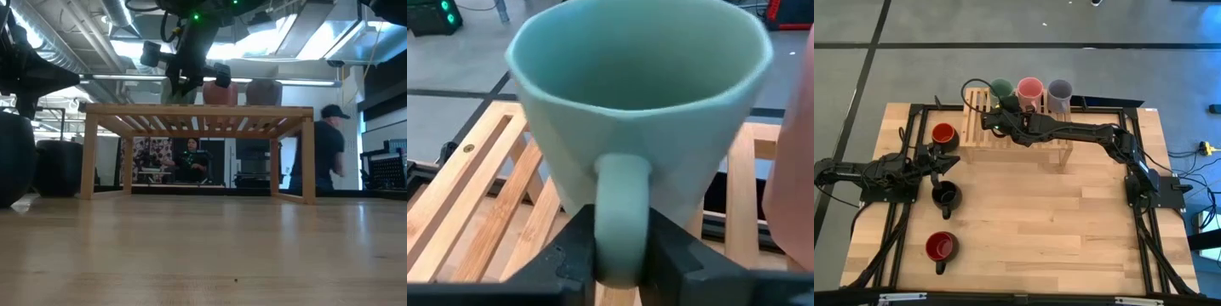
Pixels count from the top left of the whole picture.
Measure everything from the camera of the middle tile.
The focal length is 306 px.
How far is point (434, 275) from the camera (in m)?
0.168
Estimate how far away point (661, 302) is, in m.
0.073
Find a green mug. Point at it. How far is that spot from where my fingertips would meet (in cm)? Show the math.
Where the fingertips would meet: at (612, 218), depth ≈ 10.9 cm
Green mug: at (635, 99), depth ≈ 14.7 cm
Forward = object depth - fingertip depth = 14.7 - 10.9 = 3.8 cm
Right of the fingertips ≈ 1.5 cm
Down from the fingertips ≈ -5.0 cm
Straight-line distance = √(forward² + right² + down²) = √(3.8² + 1.5² + (-5.0)²) = 6.5 cm
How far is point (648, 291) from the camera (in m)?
0.081
